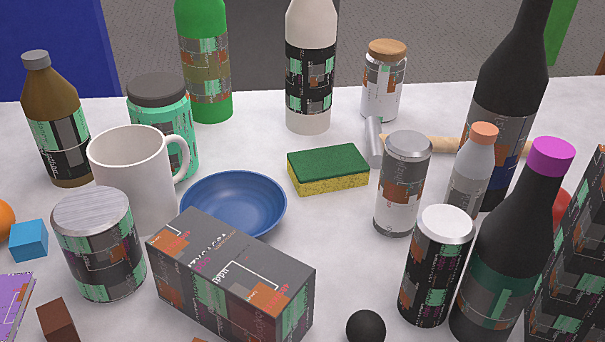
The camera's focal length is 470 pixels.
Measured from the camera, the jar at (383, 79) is 75 cm away.
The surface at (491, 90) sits 54 cm from the camera.
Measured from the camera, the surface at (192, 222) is 48 cm away.
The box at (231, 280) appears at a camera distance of 43 cm.
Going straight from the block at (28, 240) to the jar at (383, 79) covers 54 cm.
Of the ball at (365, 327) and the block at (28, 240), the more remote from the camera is the block.
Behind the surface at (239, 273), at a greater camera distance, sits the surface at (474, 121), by 15 cm.
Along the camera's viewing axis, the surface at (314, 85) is 72 cm out.
